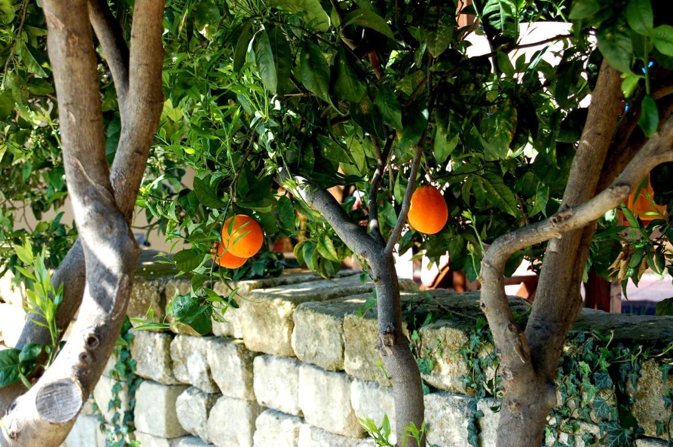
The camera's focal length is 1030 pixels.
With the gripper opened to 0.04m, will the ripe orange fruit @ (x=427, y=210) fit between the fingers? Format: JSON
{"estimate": false}
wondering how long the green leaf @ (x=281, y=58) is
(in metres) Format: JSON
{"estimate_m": 0.09}
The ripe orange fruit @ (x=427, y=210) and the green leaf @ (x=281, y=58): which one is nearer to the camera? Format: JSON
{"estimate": "green leaf"}
